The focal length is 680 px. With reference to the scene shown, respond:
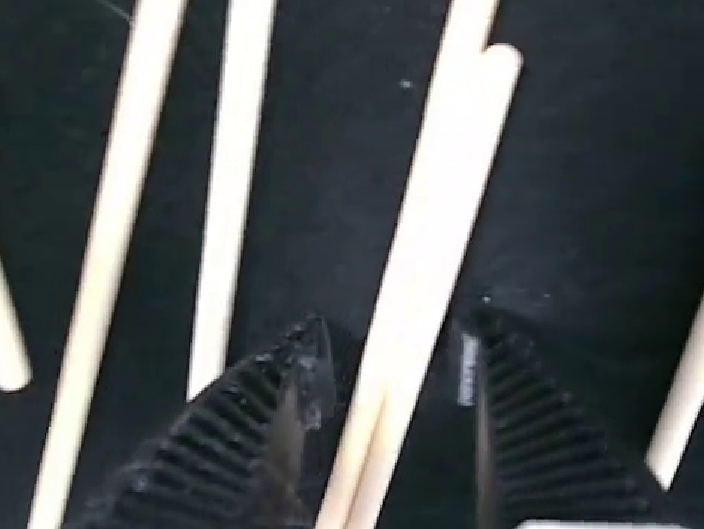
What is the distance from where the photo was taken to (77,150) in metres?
0.113

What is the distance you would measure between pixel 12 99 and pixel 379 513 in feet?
0.332

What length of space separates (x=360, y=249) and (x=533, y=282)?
31 mm

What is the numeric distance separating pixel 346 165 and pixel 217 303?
0.035 meters

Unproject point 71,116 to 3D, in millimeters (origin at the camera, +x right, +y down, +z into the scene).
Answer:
(-45, -24, 111)

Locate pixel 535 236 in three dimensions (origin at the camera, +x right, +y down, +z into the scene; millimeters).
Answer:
(31, -5, 113)

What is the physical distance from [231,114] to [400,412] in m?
0.062

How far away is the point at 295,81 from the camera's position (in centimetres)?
10.6

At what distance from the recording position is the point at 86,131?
0.366ft

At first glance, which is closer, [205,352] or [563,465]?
[563,465]

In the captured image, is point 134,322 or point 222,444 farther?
point 134,322

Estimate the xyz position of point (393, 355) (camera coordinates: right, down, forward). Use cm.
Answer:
(0.8, 1.7, 12.4)

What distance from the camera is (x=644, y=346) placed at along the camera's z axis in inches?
4.71

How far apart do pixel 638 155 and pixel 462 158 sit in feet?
0.092

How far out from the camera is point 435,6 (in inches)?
3.93

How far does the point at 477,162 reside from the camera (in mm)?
108

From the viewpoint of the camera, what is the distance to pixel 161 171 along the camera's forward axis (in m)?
0.113

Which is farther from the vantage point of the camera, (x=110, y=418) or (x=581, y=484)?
(x=110, y=418)

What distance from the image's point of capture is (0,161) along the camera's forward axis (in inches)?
4.52

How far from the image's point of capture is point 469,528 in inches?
5.50
